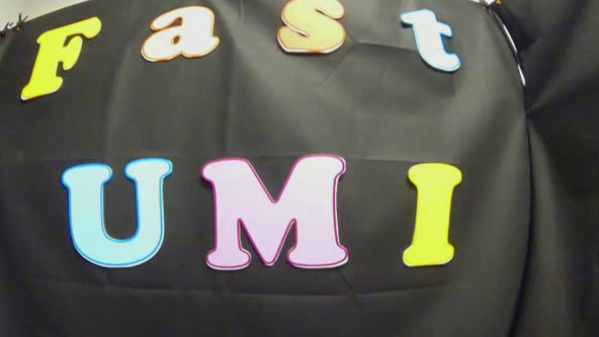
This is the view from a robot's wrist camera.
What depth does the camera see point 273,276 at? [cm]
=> 77.3 centimeters
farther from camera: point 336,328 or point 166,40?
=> point 166,40
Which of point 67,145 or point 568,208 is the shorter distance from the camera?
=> point 568,208
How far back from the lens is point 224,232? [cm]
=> 78.9 centimeters
